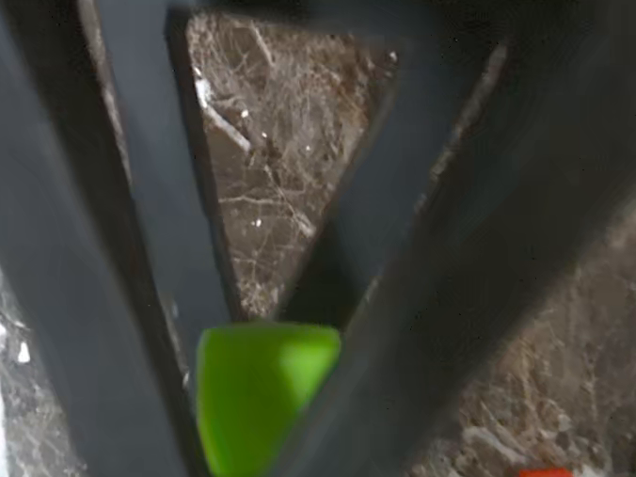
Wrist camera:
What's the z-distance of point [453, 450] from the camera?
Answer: 221 millimetres
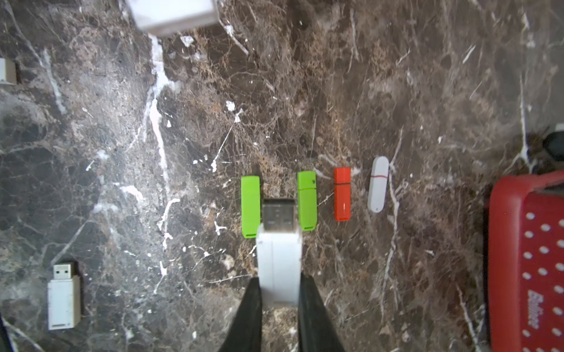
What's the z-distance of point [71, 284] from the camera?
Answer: 170 millimetres
